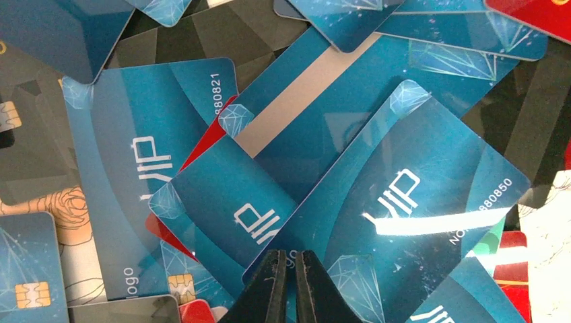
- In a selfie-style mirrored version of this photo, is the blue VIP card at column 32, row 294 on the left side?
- No.
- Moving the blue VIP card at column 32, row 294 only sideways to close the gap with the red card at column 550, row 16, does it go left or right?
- Right.
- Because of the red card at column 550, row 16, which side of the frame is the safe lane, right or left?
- Left.
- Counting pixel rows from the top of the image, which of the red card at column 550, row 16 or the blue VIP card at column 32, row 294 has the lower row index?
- The red card.
